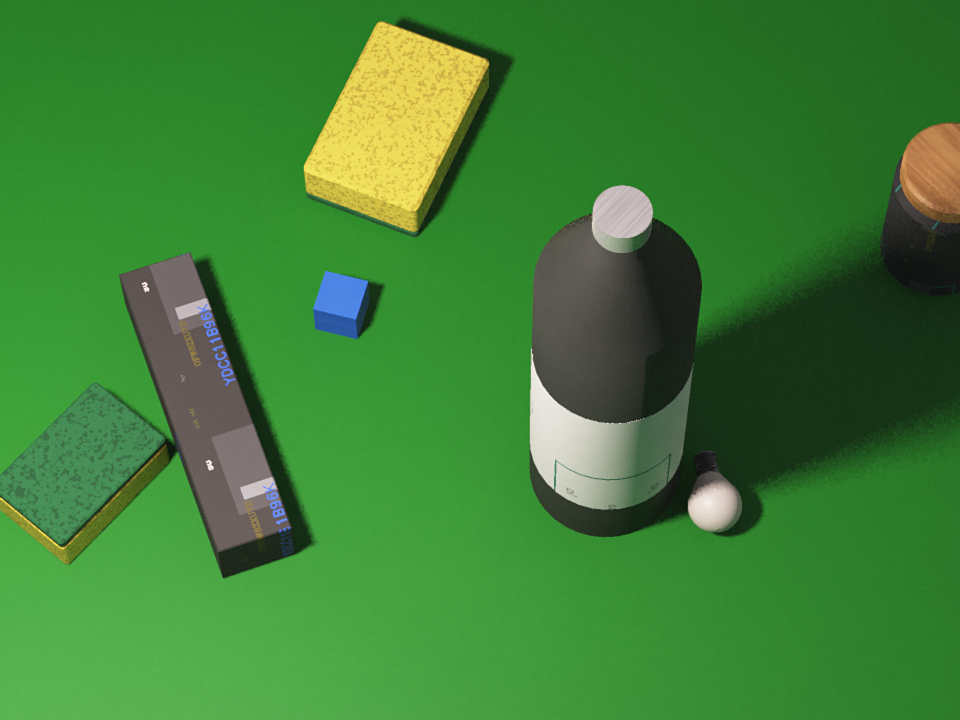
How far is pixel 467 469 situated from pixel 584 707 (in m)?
0.161

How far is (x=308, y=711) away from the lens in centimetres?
189.3

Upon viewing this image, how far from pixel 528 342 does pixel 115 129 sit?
0.292m

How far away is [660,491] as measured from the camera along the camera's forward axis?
75.22 inches

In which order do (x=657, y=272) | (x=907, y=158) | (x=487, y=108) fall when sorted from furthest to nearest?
(x=487, y=108)
(x=907, y=158)
(x=657, y=272)

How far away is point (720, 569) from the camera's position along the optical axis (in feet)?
6.333

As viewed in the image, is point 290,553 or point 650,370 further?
point 290,553

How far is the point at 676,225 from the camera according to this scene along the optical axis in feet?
6.657

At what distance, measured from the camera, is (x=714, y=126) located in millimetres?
2059

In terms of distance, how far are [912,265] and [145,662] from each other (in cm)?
50.4

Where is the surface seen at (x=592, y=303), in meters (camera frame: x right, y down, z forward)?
(0.057, -0.029, 1.714)

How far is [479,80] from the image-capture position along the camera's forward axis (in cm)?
203.4

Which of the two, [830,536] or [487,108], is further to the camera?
[487,108]

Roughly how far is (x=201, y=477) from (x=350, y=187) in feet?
0.684

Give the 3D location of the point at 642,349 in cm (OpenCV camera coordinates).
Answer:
(8.4, -0.5, 172.9)

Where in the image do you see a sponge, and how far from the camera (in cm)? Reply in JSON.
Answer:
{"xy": [81, 472], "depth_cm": 192.4}

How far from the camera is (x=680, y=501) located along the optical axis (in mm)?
1949

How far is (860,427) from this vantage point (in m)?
1.969

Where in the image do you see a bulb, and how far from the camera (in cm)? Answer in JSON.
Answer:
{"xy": [713, 496], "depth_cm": 191.7}
